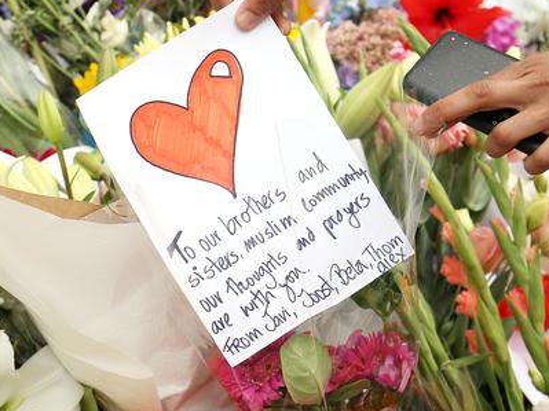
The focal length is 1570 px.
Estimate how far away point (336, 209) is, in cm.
113.0
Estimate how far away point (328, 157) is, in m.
1.140
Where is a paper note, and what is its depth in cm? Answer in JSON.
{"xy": [244, 182], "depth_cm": 111.9}
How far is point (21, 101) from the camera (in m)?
1.495
